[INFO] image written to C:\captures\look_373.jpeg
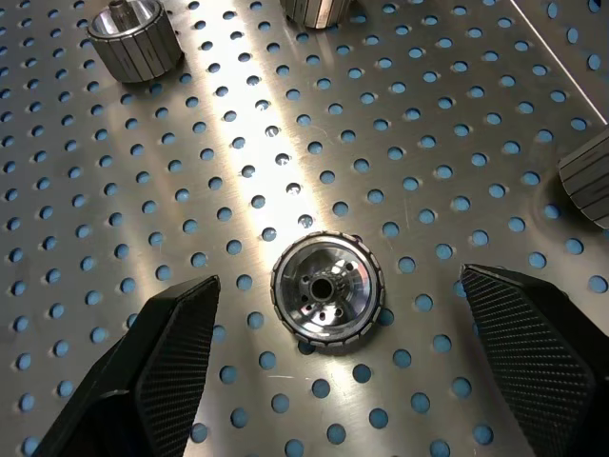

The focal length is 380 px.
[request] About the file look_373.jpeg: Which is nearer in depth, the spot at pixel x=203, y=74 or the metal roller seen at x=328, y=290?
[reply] The metal roller seen at x=328, y=290, by the look of it.
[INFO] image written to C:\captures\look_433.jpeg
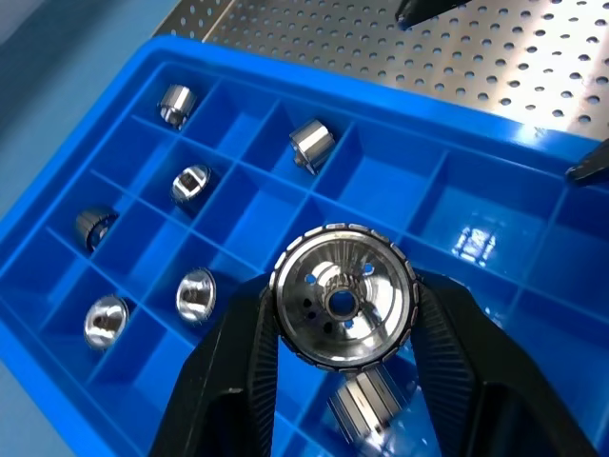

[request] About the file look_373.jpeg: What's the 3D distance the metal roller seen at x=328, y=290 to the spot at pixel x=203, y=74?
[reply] Just about 0.137 metres.
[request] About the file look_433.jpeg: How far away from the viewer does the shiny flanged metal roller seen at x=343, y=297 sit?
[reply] Around 0.097 metres.
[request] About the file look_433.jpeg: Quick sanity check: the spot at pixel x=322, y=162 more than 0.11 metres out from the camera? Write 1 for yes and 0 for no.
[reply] 1
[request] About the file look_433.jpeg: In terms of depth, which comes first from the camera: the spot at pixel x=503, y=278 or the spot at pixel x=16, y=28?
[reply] The spot at pixel x=503, y=278 is nearer the lens.
